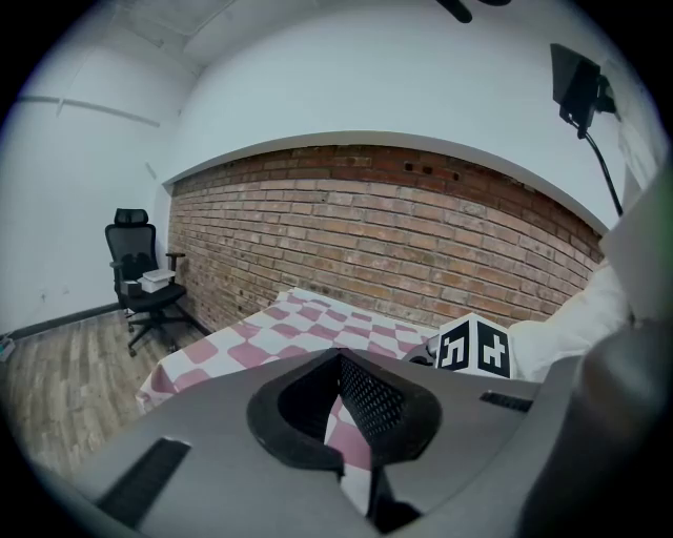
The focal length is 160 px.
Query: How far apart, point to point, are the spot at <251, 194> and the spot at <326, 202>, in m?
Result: 0.487 m
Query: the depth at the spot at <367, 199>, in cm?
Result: 61.7 cm
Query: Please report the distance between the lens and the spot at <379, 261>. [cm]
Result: 63.7 cm
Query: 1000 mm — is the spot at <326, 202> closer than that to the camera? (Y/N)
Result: Y
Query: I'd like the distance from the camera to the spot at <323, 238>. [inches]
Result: 27.6 in
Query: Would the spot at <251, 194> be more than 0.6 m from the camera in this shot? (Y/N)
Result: Y
